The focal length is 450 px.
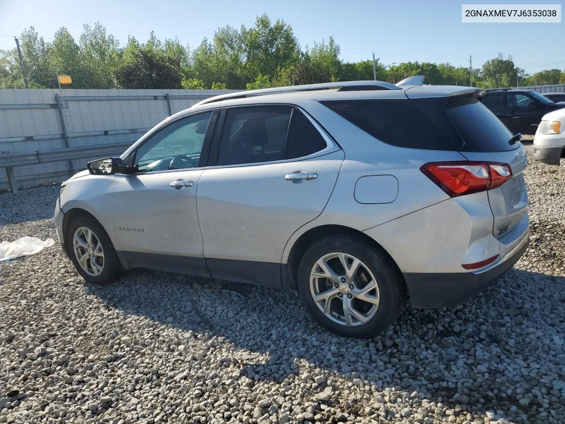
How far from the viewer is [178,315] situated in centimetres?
401

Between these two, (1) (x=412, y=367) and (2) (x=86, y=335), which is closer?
(1) (x=412, y=367)

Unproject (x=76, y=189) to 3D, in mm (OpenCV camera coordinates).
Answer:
(-2171, -235, 4727)

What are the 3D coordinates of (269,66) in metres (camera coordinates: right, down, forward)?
(-2.28, -25.44, 78.56)

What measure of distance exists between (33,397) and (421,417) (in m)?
2.49

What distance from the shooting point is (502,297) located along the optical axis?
3.85 metres

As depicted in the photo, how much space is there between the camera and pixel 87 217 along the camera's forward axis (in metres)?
4.70

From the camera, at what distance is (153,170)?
4277 mm

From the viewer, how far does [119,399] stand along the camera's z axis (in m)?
2.91

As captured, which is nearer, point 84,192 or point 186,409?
point 186,409

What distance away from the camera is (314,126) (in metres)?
3.37

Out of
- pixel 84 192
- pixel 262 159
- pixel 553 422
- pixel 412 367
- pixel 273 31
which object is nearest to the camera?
pixel 553 422

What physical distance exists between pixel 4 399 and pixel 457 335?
320 centimetres

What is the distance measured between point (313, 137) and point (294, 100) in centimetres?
39

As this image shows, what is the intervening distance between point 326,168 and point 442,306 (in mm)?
1222

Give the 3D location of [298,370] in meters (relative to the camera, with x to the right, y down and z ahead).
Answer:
(0.11, 1.07, 3.04)

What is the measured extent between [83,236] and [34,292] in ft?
2.62

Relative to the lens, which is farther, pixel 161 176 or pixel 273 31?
pixel 273 31

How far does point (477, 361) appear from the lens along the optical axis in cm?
299

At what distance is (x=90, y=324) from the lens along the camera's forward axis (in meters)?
3.98

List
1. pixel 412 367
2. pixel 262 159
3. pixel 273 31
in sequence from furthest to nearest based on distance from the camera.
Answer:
pixel 273 31
pixel 262 159
pixel 412 367

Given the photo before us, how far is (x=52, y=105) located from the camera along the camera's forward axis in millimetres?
13727

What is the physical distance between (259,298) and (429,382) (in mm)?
1809
